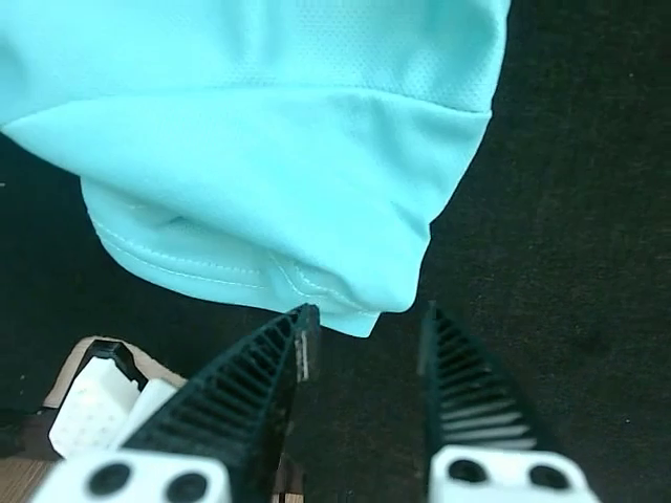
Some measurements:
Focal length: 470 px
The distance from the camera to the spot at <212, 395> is 0.09 m.
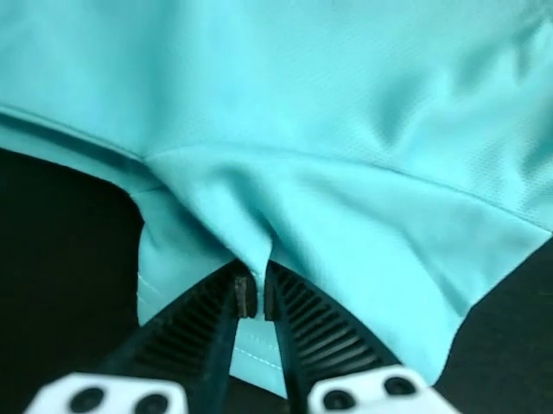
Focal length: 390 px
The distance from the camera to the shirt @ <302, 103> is 0.13 m.
